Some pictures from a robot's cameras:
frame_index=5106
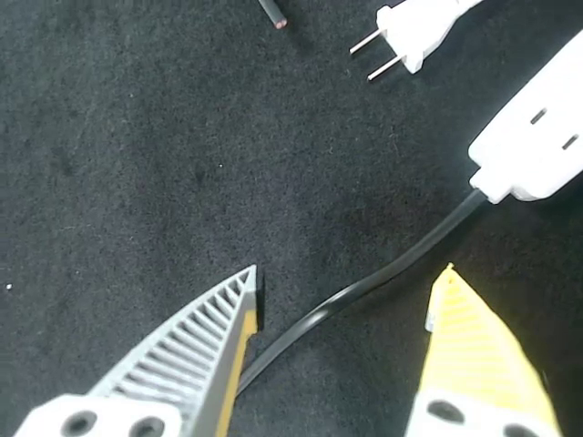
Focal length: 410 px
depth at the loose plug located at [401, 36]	14.5 cm.
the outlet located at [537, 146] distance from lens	12.9 cm.
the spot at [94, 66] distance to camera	17.7 cm.
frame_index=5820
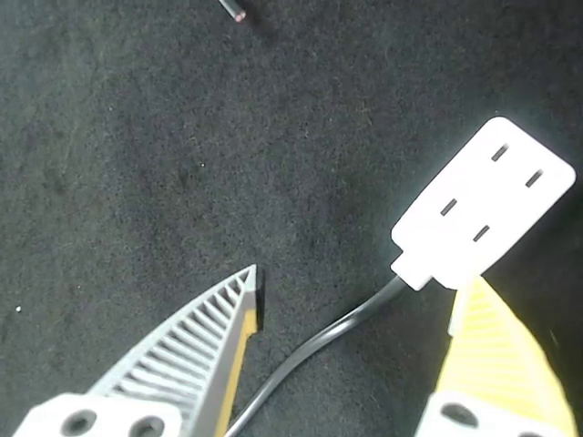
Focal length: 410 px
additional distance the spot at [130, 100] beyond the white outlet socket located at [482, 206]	5.4 cm.
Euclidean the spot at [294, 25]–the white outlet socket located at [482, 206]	9.6 cm.
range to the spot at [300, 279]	15.2 cm.
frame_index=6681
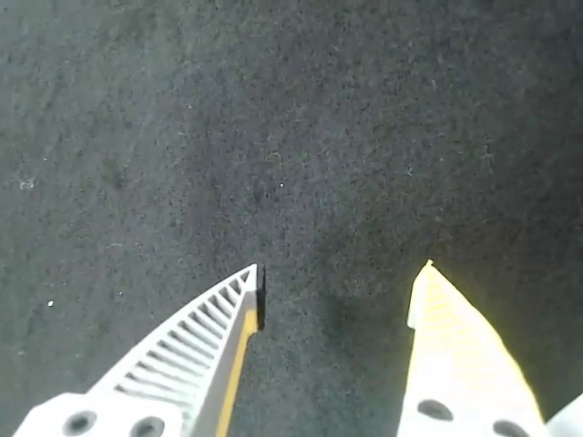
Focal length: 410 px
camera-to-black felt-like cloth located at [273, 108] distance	15.1 cm.
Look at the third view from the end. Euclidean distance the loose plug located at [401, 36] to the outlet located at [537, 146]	5.9 cm.
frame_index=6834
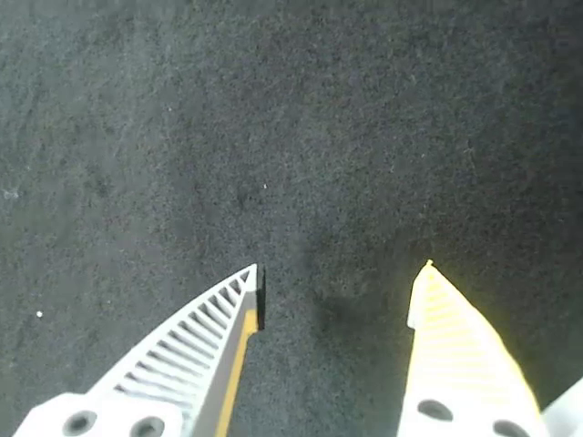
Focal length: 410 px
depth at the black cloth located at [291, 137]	14.4 cm.
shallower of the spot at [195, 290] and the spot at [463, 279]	The spot at [463, 279].
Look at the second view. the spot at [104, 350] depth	17.2 cm.
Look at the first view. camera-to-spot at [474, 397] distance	8.8 cm.
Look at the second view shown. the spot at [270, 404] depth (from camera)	15.3 cm.
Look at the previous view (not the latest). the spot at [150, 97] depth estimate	16.7 cm.
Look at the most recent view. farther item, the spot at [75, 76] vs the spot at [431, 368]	The spot at [75, 76].
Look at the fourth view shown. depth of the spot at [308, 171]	14.0 cm.
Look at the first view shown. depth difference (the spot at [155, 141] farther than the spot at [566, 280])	3.5 cm.
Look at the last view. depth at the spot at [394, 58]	13.7 cm.
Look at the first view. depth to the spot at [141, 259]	16.6 cm.
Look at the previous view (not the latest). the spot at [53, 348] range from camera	16.5 cm.
